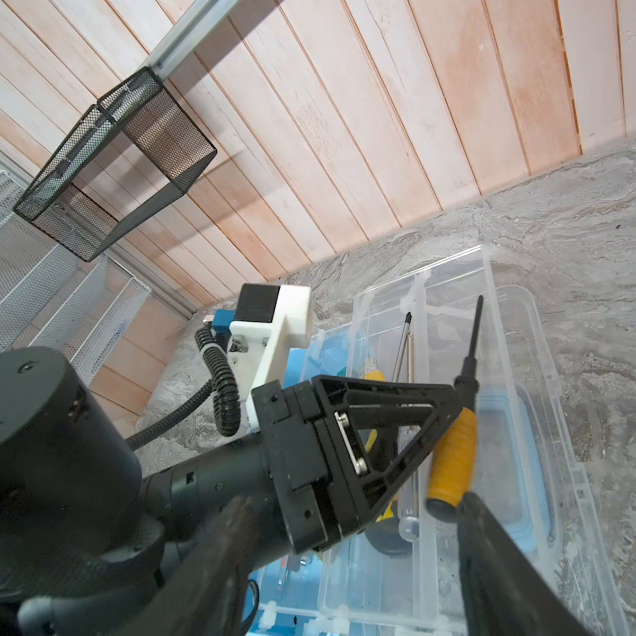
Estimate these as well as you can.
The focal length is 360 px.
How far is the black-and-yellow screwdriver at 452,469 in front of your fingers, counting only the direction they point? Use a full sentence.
Counting only the direction the gripper points, the black-and-yellow screwdriver at 452,469 is ahead of the jaw tips by 7.1 cm.
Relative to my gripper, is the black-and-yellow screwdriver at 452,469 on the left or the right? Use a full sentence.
For alignment with the black-and-yellow screwdriver at 452,469, the direction of travel is right.
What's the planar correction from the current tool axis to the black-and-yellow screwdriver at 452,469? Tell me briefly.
You'd move 5.7 cm to the right and 6.7 cm down.
